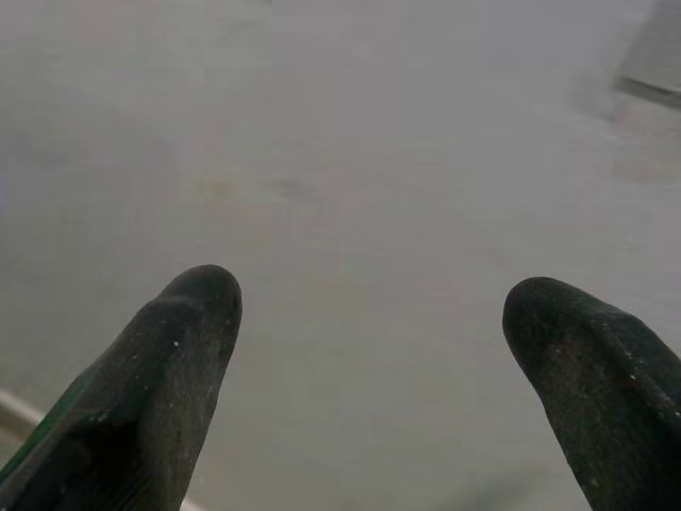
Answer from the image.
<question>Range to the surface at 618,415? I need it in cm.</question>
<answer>7 centimeters.</answer>
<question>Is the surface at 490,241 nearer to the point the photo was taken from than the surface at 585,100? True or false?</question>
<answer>False.</answer>
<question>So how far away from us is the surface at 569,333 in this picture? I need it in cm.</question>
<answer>8 centimeters.</answer>
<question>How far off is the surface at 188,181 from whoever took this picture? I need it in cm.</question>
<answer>43 centimeters.</answer>
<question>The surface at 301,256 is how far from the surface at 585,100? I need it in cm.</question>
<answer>26 centimeters.</answer>
